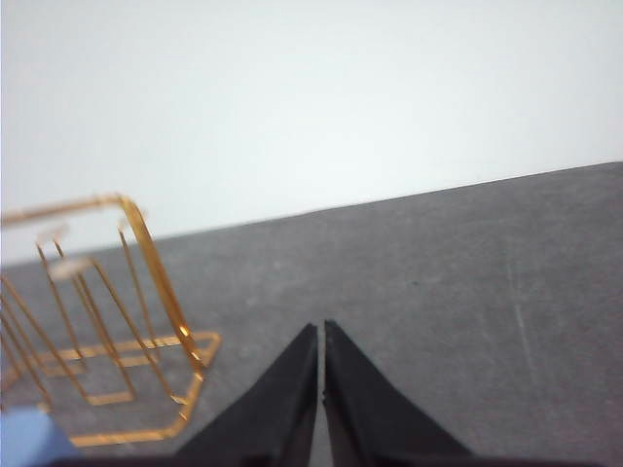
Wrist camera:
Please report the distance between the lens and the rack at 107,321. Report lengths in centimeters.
53.6
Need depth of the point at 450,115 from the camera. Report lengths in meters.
0.679
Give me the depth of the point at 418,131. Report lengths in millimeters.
692
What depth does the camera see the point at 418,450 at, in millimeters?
67
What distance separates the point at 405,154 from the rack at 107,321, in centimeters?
49.0
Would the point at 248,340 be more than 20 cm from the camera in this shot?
yes
